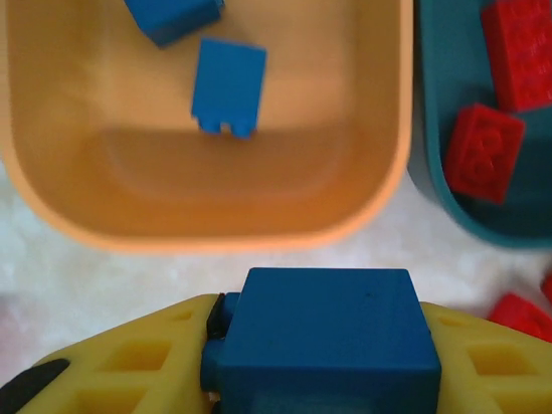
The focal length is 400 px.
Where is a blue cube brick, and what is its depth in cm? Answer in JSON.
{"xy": [320, 341], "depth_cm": 7.1}
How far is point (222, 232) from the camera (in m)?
0.173
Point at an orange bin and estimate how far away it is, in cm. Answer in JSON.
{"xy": [106, 152], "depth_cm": 20.8}
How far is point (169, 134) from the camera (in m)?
0.216
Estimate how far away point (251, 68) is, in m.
0.189
